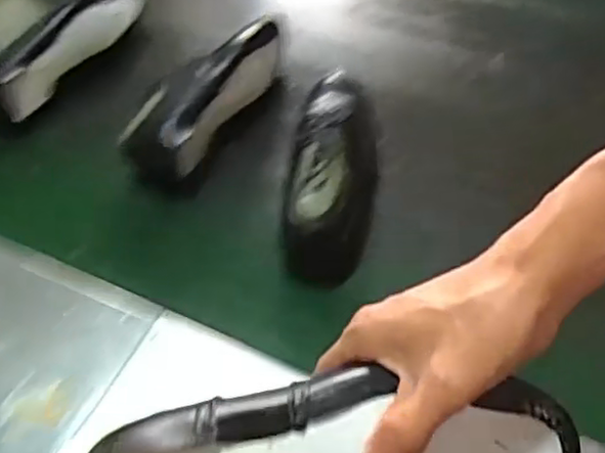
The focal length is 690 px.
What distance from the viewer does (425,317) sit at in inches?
13.91

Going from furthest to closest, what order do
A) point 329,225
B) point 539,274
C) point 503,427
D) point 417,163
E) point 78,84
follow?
1. point 78,84
2. point 417,163
3. point 329,225
4. point 503,427
5. point 539,274

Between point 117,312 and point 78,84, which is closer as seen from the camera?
point 117,312

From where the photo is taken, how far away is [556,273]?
0.348 metres

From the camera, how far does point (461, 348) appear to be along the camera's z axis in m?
0.340

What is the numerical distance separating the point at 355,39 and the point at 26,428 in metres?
0.667

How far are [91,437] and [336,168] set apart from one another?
1.117 feet

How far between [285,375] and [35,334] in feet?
0.823

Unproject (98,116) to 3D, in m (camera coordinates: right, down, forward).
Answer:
(-0.285, -0.155, 0.961)

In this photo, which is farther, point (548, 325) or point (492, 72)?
point (492, 72)

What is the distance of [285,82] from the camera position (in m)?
0.928

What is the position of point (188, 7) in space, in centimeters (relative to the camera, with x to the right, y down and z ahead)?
(-16.9, -32.5, 102.9)

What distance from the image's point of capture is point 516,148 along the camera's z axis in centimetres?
86.5

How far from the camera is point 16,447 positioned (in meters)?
0.574

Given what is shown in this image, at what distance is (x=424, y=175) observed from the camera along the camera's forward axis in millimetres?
849

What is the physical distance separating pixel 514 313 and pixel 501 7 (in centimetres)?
79.1

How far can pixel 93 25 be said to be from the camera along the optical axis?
901 mm

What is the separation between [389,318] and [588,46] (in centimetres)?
70.2

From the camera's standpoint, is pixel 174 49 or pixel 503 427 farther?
pixel 174 49

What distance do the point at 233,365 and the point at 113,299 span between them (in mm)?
145

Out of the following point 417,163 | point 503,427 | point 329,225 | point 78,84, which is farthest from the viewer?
point 78,84

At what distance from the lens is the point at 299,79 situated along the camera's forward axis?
36.67 inches

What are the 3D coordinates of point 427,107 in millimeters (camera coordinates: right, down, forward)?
(162, -154, 914)
